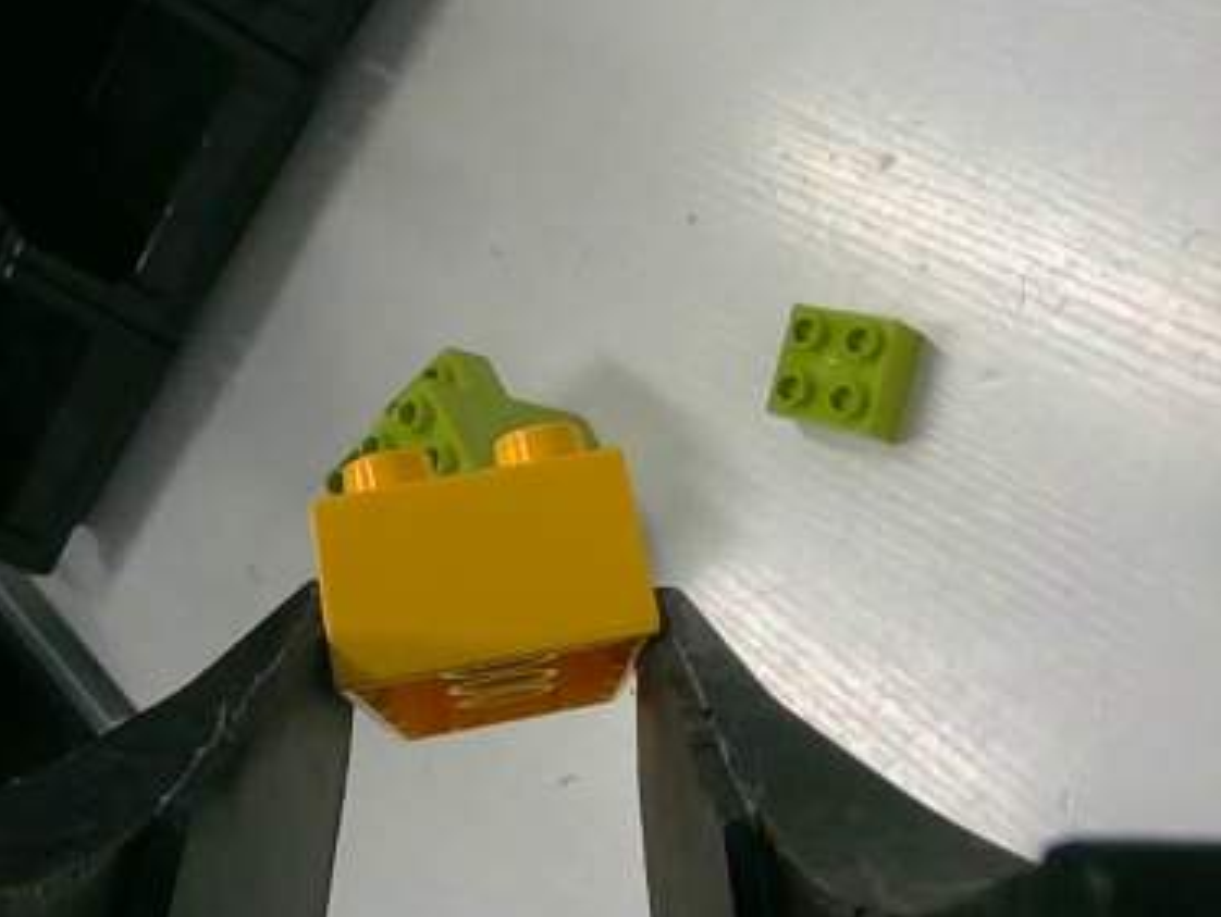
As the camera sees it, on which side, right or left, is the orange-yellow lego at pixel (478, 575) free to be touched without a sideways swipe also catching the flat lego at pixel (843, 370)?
Left.

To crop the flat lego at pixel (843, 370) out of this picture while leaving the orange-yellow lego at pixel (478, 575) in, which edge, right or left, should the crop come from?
Right.

